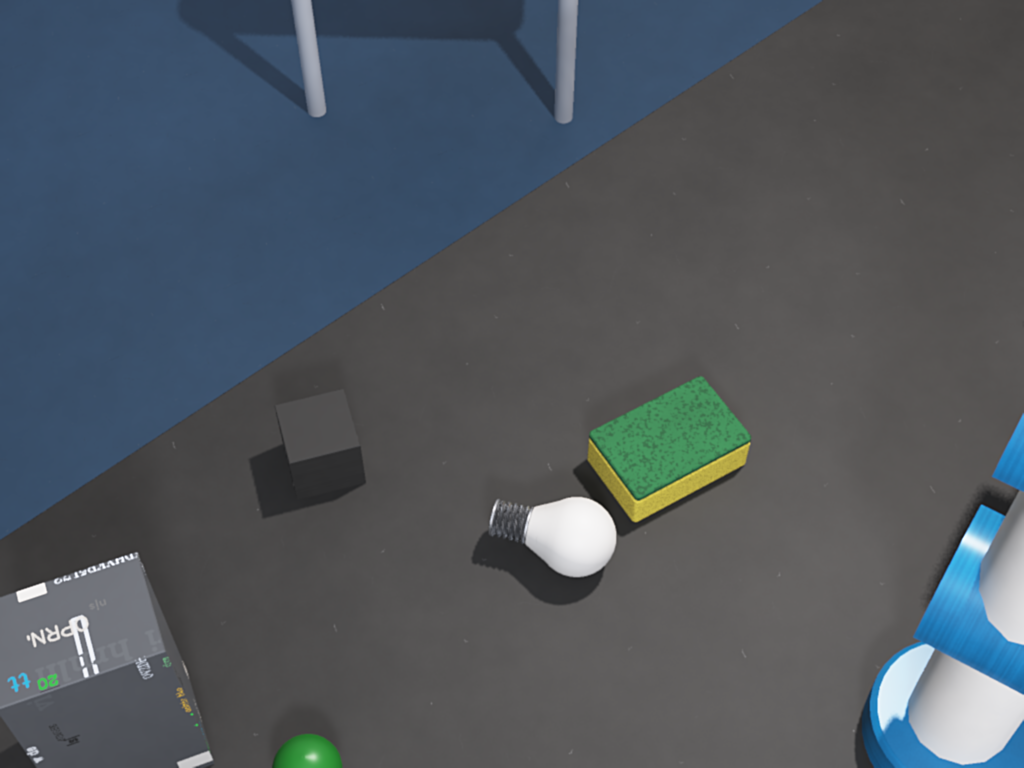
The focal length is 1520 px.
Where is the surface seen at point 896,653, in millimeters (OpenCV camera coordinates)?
(242, 170, 956)

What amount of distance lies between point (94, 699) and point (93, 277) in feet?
4.65

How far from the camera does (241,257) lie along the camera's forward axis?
217.4 cm

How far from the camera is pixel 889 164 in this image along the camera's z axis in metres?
1.24

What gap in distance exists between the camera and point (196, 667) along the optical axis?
0.98 meters

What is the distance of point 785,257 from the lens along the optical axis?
118.1 centimetres

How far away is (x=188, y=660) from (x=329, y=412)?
0.19m

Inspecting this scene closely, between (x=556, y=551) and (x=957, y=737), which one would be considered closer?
(x=957, y=737)

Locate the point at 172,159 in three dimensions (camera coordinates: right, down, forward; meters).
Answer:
(-0.511, -0.338, 2.283)

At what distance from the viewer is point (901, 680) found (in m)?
0.94

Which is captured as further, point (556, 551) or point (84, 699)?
point (556, 551)

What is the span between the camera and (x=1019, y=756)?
913mm

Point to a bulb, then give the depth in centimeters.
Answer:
(560, 533), 98.6 centimeters

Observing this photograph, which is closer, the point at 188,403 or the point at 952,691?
the point at 952,691

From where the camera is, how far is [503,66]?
2.40 m

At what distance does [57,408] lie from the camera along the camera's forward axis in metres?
2.02

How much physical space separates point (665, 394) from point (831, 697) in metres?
0.23

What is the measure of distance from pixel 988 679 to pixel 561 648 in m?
0.28
